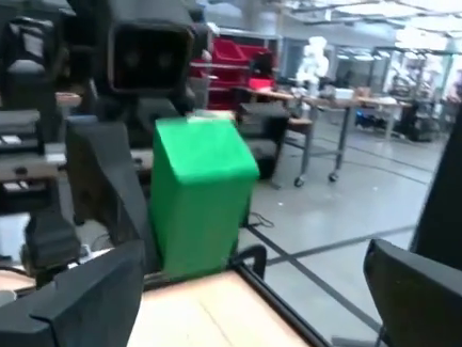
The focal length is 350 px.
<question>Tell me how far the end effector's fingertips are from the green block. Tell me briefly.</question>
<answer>It measures 32 millimetres.</answer>
